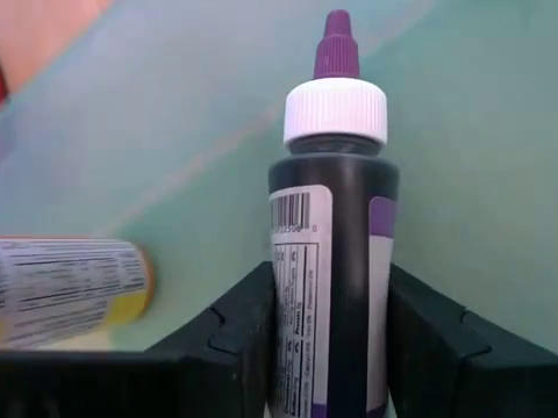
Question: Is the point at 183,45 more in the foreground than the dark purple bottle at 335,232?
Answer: No.

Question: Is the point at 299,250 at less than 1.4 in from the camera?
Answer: No.

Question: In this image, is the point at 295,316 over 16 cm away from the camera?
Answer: No.

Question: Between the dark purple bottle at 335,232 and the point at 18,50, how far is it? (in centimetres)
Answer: ~19.6 cm.

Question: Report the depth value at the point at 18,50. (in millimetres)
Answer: ~186 mm.

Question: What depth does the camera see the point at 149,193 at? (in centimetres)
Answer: ~15.4 cm.

